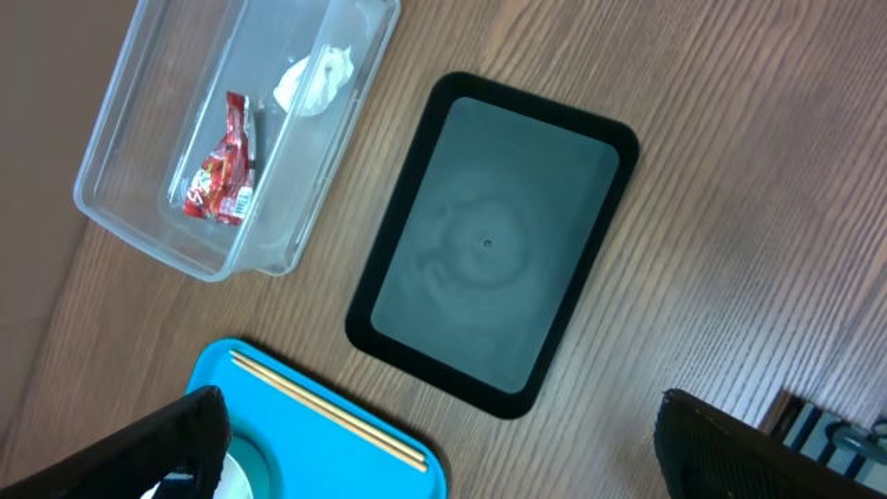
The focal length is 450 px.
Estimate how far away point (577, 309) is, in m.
0.41
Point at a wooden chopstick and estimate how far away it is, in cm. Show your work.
Position in the image: (347, 420)
Edge pixels: (233, 357), (426, 464)
Apparent size = sqrt((426 - 233)^2 + (464 - 357)^2) = 221 px
Real size ≈ 23.8 cm
Depth = focal length * real size / apparent size = 450 * 23.8 / 221 = 48.5 cm
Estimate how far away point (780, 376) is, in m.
0.38
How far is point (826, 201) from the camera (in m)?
0.37
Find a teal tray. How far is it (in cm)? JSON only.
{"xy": [325, 463], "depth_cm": 47.1}
